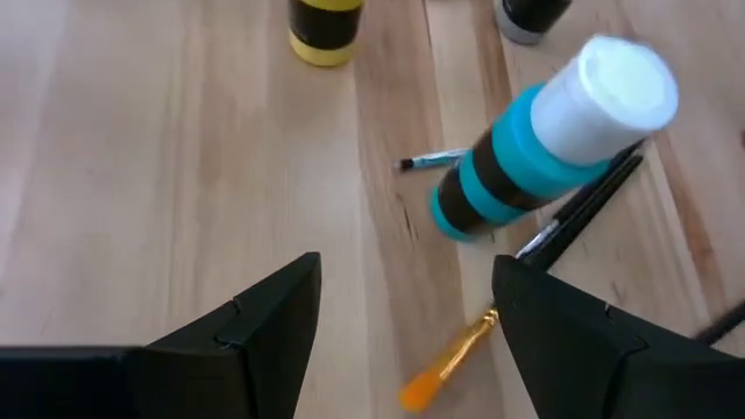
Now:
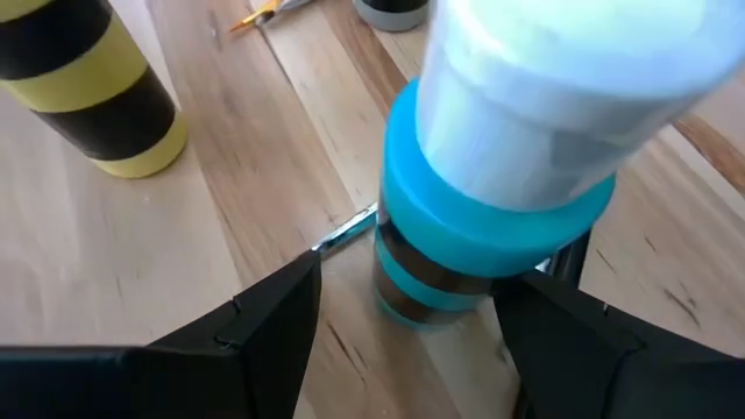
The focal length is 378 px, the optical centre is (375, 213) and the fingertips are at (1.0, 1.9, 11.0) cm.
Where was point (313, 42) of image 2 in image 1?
[456, 22]
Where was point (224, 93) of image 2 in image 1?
[384, 32]
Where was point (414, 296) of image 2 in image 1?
[474, 203]
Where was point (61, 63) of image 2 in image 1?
out of view
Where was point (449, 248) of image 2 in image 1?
[523, 172]
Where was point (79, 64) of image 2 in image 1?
out of view
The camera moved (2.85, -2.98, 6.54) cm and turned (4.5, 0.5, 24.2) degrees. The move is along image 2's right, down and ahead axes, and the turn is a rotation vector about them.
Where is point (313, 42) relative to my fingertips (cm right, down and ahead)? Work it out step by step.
In image 1: (456, 22)
Lens distortion: small
Without the rotation = (456, 22) rotated by (-4.5, -0.5, -24.2) degrees = (374, 42)
Disparity in x = 374 − 313 = 61 px
Pixels from centre = 374 − 375 = -1 px
Depth = (focal length × move right − pixels from centre × move ahead) / disparity = (378 × 2.85 − (-1) × 6.54) / 61 = (1077.3 − (-6.54)) / 61 = 1083.84 / 61 = 17.8 cm
Right of the camera = (x − centre x) × depth / focal length = (313 − 375) × 17.8 / 378 = -2.9 cm
Down from the camera = (y − centre y) × depth / focal length = (42 − 213) × 17.8 / 378 = -8.1 cm
From the fingertips = (right, down, depth) − fingertips = (-2.9, -8.1, 17.8) − (1.0, 1.9, 11.0) = (-3.9, -10.0, 6.8) cm
Between the fingers? no
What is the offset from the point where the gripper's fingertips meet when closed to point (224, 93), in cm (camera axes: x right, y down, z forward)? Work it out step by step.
In image 1: (384, 32)
Lens distortion: small
Without the rotation = (384, 32) rotated by (-4.5, -0.5, -24.2) degrees = (314, 79)
Disparity in x = 314 − 224 = 90 px
Pixels from centre = 314 − 375 = -61 px
Depth = (focal length × move right − pixels from centre × move ahead) / disparity = (378 × 2.85 − (-61) × 6.54) / 90 = (1077.3 − (-398.94)) / 90 = 1476.24 / 90 = 16.4 cm
Right of the camera = (x − centre x) × depth / focal length = (224 − 375) × 16.4 / 378 = -6.6 cm
Down from the camera = (y − centre y) × depth / focal length = (93 − 213) × 16.4 / 378 = -5.2 cm
From the fingertips = (right, down, depth) − fingertips = (-6.6, -5.2, 16.4) − (1.0, 1.9, 11.0) = (-7.6, -7.1, 5.4) cm
Between the fingers? no
